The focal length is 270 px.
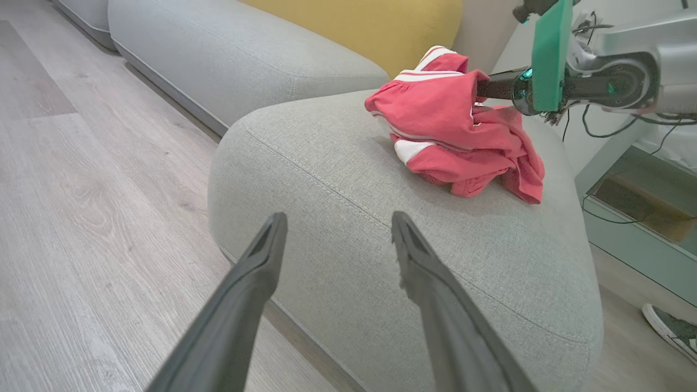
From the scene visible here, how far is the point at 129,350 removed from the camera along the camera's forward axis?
1.301 ft

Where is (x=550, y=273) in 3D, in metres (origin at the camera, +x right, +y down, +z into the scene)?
(0.219, 0.094, 0.279)

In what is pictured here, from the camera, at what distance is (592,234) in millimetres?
1125

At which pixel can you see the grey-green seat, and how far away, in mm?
[353, 163], 339 mm

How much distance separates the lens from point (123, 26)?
1.052 metres

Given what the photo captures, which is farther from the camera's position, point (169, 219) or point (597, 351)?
point (169, 219)

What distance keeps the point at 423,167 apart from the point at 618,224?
1.329 m

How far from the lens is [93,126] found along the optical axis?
79.9 cm

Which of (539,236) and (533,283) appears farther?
(539,236)

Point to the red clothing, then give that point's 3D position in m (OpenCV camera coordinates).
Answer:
(451, 120), at (0.112, -0.071, 0.285)

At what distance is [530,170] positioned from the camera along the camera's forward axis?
332 millimetres

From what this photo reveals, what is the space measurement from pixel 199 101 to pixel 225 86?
0.533ft

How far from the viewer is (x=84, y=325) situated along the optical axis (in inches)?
15.86

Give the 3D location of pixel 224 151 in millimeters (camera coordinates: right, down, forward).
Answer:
(-185, -53, 403)

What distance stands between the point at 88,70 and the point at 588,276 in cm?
168.1

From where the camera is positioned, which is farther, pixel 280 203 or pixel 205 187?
pixel 205 187

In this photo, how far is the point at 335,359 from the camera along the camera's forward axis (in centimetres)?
36.4

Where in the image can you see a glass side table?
(637,217)

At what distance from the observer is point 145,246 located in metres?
0.544

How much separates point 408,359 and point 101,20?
176.3cm

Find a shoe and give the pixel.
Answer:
(672, 329)
